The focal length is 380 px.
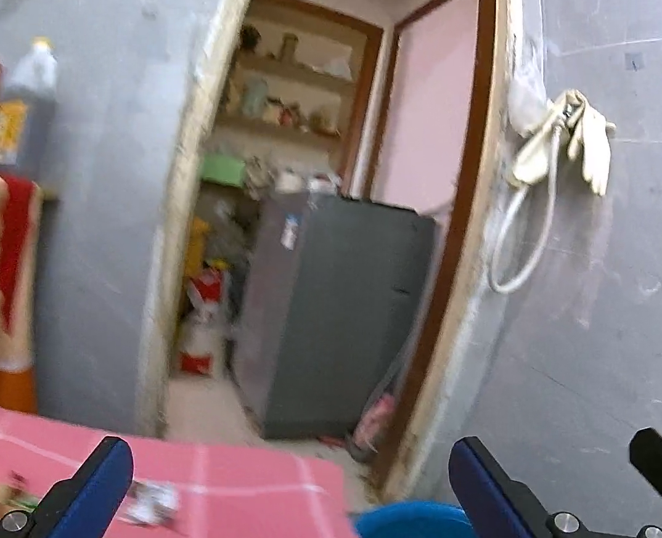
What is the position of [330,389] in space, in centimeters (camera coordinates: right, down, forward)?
(0.3, 40.5, 123.0)

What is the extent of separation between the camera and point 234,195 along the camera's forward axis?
1.727 metres

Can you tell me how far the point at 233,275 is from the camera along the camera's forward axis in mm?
1662

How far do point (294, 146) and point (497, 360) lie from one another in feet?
5.107

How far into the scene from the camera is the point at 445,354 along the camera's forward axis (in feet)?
3.053

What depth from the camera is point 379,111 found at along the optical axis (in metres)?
1.903

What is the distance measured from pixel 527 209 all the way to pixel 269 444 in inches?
42.78

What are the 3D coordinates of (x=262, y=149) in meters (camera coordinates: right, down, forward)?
(-0.347, -0.650, 1.941)

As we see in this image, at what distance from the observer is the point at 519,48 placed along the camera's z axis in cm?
85.1

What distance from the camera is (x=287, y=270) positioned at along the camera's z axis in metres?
1.163

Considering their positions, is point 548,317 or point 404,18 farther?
point 404,18

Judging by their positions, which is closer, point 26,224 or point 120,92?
point 26,224

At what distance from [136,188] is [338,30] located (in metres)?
1.866

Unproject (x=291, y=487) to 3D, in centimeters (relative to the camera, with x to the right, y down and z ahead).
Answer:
(-3.3, 19.9, 30.3)

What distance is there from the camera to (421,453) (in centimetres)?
94.1

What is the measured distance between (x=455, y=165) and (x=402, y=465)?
1.013 m

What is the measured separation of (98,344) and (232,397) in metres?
0.901

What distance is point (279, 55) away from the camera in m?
1.843

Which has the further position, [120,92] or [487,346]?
[487,346]

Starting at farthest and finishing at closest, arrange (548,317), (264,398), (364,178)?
(364,178) > (264,398) > (548,317)

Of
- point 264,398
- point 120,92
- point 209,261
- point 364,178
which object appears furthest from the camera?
point 364,178

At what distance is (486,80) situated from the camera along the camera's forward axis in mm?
916

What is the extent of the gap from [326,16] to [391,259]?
5.077ft
